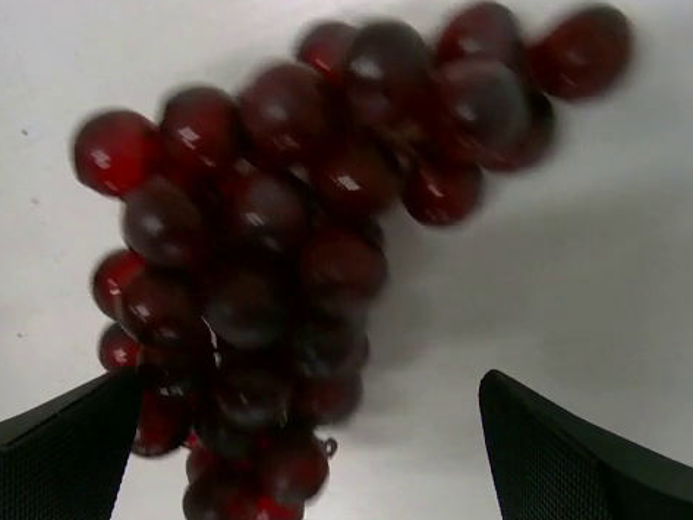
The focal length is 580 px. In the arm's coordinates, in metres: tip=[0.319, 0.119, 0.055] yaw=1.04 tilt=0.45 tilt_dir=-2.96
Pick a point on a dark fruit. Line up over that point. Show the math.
Dark fruit: at (116, 147)
Spot straight below the gripper: (308, 380)
Gap right in the image ≈ -0.039 m
Gap up in the image ≈ 0.060 m
Image right, in the arm's axes = (cos(yaw), sin(yaw)) = (cos(1.04), sin(1.04)) = (0.506, 0.862)
Image up, in the arm's axes = (-sin(yaw), cos(yaw)) = (-0.862, 0.506)
Move = gap right * image right + gap up * image up = -0.039 * (0.506, 0.862) + 0.060 * (-0.862, 0.506) = (-0.071, -0.003) m
Target = tip + move = (0.319, 0.119) + (-0.071, -0.003) = (0.248, 0.116) m
Distance to move = sqrt((-0.071)^2 + (-0.003)^2) = 0.071 m
Already lined up (within 0.02 m)? 0.071 >= 0.02, so no
